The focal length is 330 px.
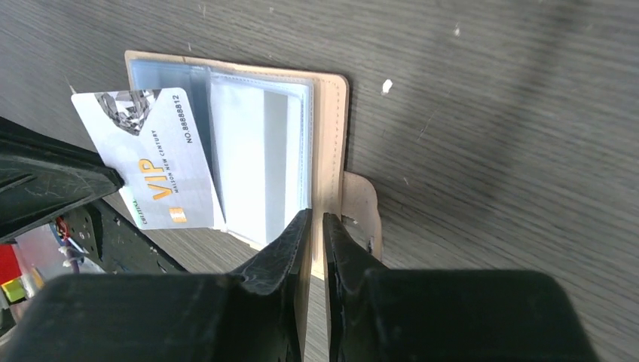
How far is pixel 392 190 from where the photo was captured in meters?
0.14

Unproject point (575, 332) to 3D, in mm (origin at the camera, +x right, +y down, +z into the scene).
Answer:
(24, 14, 31)

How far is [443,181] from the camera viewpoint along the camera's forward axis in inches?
4.82

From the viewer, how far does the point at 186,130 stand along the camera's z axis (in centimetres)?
16.3

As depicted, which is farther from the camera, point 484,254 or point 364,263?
point 484,254

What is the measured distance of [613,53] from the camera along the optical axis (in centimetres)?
8.6

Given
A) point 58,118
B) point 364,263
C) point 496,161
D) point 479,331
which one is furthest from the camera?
point 58,118

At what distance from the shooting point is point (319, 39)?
13.1 cm

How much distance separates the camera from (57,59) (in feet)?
0.88

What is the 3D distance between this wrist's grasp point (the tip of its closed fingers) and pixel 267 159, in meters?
0.04

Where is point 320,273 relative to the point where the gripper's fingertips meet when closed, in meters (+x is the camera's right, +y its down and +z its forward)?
(0.003, 0.031, 0.021)

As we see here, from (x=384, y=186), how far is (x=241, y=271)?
74 mm

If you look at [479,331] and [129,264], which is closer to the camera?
[479,331]

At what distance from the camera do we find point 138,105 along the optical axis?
0.502ft

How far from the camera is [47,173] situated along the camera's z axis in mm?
161

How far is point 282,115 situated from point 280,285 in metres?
0.09

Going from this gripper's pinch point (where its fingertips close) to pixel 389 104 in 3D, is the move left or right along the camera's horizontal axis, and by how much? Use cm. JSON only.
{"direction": "right", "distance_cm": 2.9}

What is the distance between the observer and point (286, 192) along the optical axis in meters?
0.16

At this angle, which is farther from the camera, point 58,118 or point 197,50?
point 58,118

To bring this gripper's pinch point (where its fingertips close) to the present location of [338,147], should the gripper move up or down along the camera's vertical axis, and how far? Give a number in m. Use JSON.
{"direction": "up", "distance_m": 0.031}

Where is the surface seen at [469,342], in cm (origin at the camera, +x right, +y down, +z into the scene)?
(1.4, 1.5, 3.0)

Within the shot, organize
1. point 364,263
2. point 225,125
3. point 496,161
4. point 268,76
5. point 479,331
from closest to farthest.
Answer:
point 479,331
point 364,263
point 496,161
point 268,76
point 225,125

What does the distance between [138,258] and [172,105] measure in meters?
0.22

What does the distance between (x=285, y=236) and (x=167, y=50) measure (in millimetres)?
141

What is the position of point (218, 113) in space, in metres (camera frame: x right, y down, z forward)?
(-0.052, -0.035, 0.165)

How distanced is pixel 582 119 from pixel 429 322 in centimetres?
9.6

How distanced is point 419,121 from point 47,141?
0.18 metres
